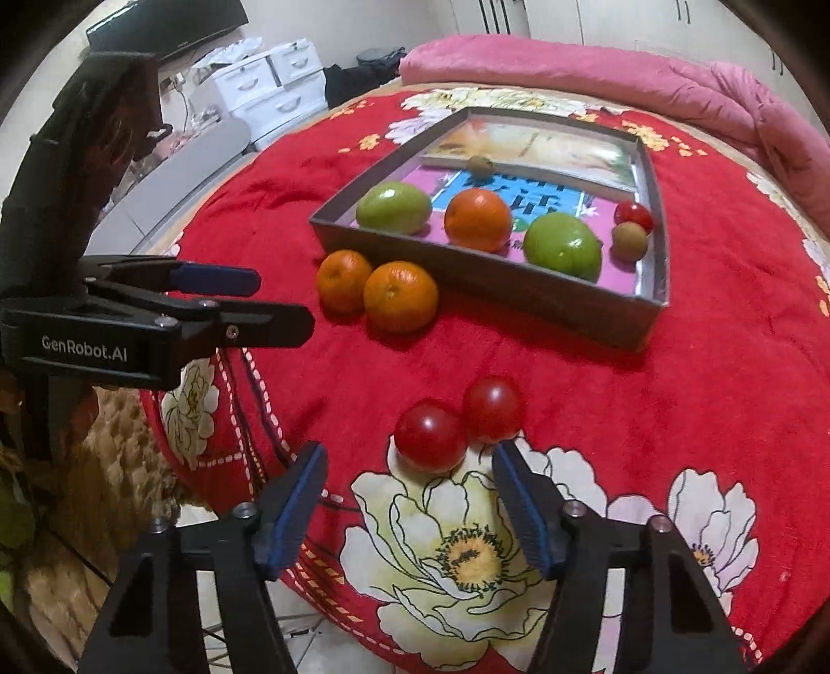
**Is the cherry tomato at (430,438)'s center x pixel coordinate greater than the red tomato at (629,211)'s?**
No

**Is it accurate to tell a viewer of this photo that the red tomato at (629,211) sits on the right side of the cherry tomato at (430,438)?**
Yes

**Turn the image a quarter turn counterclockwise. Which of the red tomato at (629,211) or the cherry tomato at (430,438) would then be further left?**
The red tomato

